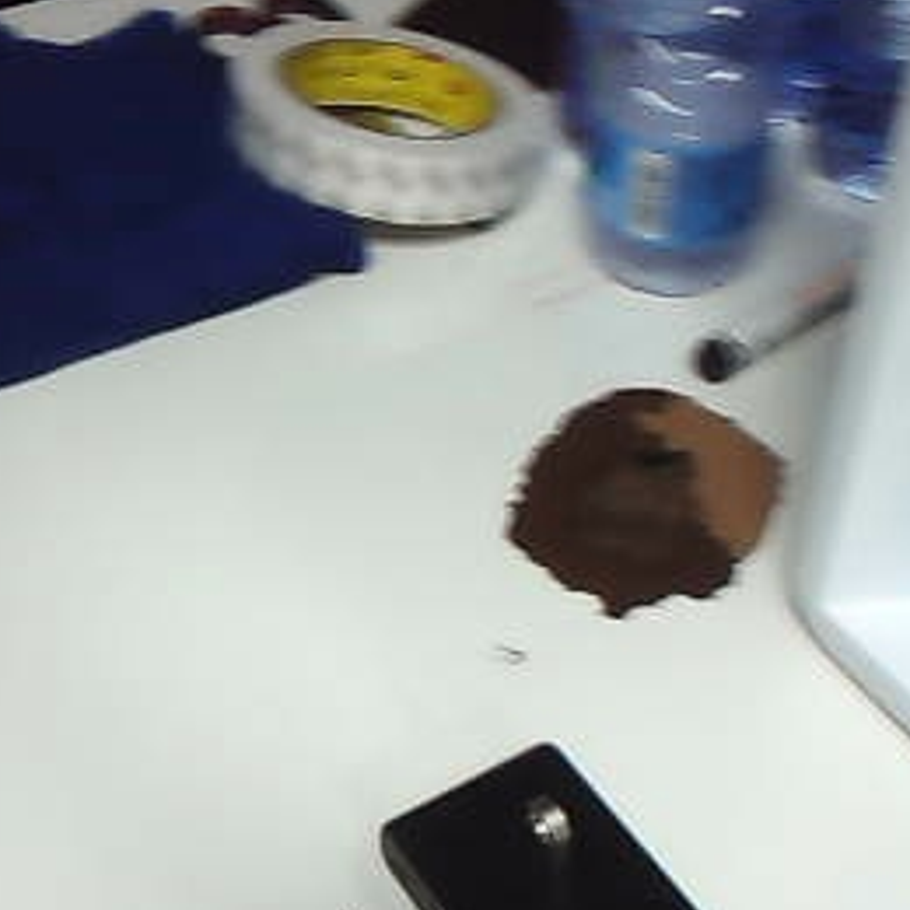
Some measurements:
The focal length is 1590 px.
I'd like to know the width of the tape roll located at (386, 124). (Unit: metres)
Just about 0.113 m.
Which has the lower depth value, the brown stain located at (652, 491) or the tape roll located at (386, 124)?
I'd say the brown stain.
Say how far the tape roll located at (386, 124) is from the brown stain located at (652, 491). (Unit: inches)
About 8.4 in.
